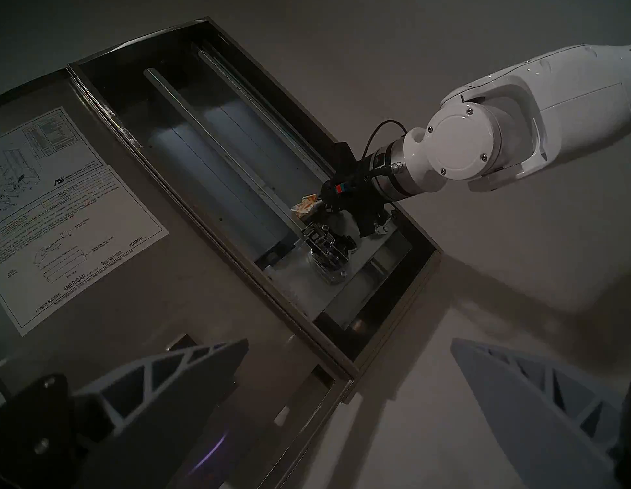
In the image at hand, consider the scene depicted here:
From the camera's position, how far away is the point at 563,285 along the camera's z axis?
27.52 inches

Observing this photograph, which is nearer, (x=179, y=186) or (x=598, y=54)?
(x=598, y=54)

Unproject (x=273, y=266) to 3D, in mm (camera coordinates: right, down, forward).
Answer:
(-62, 32, 460)

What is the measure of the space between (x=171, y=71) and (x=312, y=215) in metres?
0.435

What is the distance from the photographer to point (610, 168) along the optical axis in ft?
1.694

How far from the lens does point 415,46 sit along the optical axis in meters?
0.653

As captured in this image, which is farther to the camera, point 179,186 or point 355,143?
point 355,143

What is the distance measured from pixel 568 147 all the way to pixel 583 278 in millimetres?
601

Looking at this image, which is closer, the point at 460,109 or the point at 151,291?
the point at 460,109

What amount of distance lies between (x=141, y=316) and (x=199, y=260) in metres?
0.100

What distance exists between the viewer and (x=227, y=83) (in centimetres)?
58.0

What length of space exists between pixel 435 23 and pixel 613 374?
98.2 centimetres

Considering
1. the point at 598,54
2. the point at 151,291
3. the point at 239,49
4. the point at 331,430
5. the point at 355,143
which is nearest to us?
the point at 598,54

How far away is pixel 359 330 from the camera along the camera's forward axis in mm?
459

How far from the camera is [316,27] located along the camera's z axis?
2.519 ft

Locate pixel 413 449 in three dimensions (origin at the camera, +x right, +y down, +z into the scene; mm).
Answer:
(150, 321, 446)

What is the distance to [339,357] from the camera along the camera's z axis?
0.421 m

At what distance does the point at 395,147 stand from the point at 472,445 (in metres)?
0.508

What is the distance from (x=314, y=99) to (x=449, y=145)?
467 millimetres

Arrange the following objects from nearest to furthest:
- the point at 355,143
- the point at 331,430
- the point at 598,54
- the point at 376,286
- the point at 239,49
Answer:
the point at 598,54 → the point at 331,430 → the point at 376,286 → the point at 239,49 → the point at 355,143

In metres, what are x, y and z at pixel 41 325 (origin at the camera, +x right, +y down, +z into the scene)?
(-0.298, 0.085, 0.307)

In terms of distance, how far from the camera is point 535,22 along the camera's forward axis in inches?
19.33

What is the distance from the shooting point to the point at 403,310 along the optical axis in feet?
1.613
